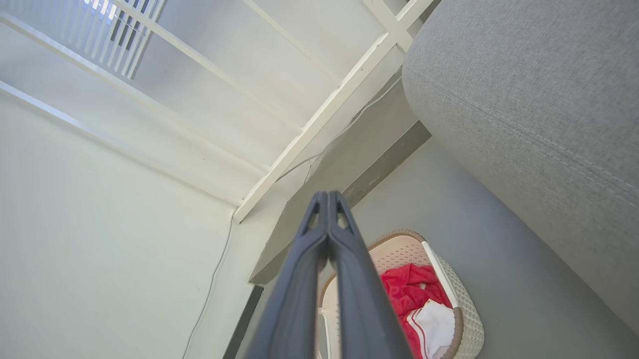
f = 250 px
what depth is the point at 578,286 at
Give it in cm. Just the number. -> 32.2
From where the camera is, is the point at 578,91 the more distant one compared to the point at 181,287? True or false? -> False
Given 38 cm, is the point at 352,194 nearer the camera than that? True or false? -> False
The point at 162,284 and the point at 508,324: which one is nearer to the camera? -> point at 508,324
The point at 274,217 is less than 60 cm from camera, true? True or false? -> False
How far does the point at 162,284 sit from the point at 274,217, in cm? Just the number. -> 46.5
